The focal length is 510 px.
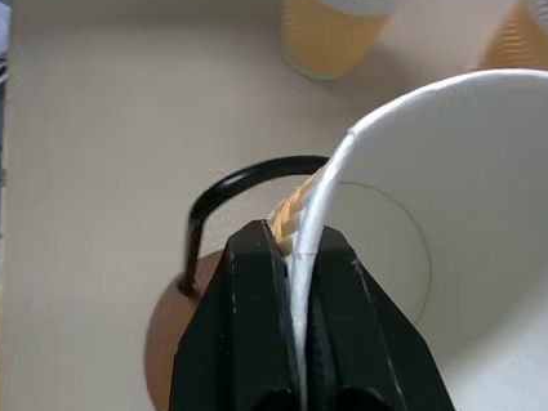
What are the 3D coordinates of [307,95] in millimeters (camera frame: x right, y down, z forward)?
(21, -68, 316)

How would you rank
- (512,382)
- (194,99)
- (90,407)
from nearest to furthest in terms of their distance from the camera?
(512,382)
(90,407)
(194,99)

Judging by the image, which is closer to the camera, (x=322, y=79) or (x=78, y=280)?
(x=78, y=280)

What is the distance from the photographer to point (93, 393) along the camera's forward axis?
233 mm

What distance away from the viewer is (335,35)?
28.4 cm

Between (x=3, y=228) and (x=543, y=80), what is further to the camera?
(x=3, y=228)

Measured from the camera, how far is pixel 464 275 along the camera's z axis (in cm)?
14.3

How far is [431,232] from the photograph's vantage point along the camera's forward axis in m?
0.144

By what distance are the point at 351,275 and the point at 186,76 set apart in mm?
254

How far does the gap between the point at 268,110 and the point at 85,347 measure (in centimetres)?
16.7

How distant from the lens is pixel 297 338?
2.73 inches

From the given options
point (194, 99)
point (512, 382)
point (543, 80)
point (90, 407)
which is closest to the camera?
point (543, 80)

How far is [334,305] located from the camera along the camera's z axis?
0.068m

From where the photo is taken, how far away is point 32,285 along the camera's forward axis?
24.2 cm

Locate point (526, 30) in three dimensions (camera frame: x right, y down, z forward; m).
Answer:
(0.144, -0.100, 0.297)

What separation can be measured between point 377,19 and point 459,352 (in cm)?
19.5

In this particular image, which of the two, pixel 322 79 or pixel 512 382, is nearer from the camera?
pixel 512 382

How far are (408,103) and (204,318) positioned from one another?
0.043 metres

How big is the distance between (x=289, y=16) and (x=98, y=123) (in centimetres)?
12.6

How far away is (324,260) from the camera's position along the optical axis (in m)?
0.074

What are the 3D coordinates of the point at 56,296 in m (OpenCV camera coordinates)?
(-0.106, 0.045, 0.242)

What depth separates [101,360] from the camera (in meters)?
0.238
